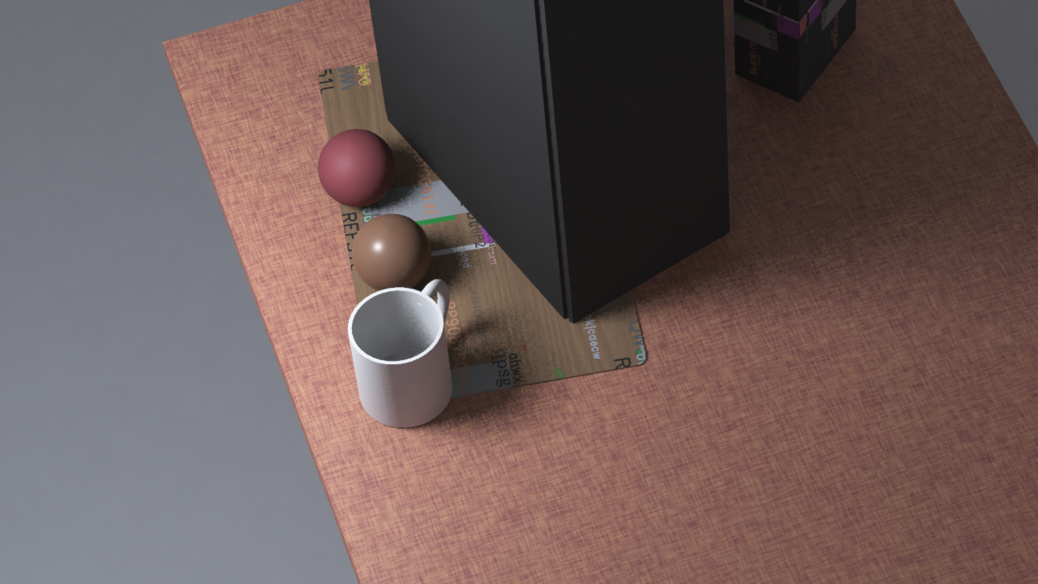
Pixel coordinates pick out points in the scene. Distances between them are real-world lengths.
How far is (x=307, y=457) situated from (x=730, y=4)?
818 mm

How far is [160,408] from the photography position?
3624mm

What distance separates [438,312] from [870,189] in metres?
0.41

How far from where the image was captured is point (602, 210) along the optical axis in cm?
271.9

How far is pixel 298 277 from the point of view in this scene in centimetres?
285.8

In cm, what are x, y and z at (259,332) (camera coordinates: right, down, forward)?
(-28.4, 4.4, 367.7)

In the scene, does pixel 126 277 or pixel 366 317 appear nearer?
pixel 366 317

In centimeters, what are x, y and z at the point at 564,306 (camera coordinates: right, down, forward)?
(3.7, 1.2, 279.6)

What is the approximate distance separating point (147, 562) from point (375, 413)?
2.689 ft

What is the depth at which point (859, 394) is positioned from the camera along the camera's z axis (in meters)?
2.75

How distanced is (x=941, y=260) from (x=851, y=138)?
0.502 ft

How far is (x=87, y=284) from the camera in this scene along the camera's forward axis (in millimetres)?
3734

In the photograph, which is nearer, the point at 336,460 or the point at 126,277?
the point at 336,460

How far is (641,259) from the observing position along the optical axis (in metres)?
2.80

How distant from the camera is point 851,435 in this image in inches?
107.13

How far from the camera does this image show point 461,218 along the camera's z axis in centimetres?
288.3

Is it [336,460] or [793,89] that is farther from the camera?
[793,89]

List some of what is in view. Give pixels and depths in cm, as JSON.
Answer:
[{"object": "mug", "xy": [402, 354], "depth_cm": 279.4}]
